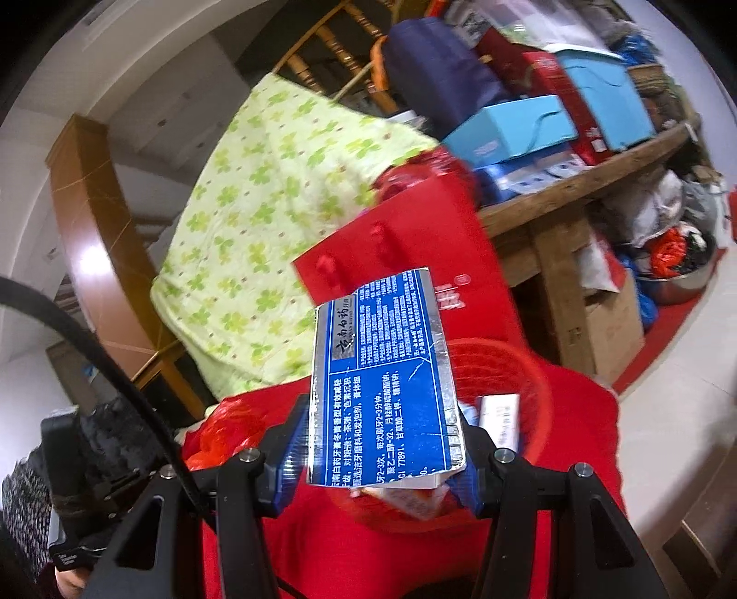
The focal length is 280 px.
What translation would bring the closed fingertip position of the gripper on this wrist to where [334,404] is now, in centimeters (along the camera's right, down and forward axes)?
(-1.5, -0.7, -2.7)

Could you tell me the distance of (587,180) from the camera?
41.1cm

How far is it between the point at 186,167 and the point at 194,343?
121.40 inches

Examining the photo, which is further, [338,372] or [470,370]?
[470,370]

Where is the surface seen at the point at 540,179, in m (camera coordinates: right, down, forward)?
(0.336, -0.291, 0.439)

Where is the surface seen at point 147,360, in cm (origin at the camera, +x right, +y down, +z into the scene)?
(-111.4, 17.2, 106.3)

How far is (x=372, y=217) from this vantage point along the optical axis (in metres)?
0.374

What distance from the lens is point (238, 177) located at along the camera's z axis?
1109 mm

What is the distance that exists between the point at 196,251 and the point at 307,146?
770mm

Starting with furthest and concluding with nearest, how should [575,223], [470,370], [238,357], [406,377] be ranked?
[238,357] → [575,223] → [470,370] → [406,377]

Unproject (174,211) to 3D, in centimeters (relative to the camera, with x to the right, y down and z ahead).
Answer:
(-290.9, -166.7, 315.3)

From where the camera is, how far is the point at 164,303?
116.4cm

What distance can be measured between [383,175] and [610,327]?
0.740 m

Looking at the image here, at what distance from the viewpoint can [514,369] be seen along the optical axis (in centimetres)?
28.3

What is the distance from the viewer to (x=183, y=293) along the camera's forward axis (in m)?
1.191

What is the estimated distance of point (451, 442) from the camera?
3.39 inches

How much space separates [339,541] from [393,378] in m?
0.354

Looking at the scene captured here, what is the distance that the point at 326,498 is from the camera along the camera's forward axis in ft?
1.317

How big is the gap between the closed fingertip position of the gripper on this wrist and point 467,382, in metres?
0.264

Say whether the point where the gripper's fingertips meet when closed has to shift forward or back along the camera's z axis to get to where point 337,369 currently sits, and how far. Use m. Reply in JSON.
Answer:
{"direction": "back", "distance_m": 0.019}

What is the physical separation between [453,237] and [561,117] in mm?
464

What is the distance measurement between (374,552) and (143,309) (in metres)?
1.460

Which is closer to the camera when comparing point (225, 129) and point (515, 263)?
point (515, 263)

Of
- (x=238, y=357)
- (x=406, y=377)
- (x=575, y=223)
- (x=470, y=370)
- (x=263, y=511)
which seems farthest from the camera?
(x=238, y=357)

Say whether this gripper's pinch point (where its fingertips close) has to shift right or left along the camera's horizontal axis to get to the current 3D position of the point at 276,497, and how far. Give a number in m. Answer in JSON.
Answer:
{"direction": "left", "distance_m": 0.029}

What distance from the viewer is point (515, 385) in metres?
0.288
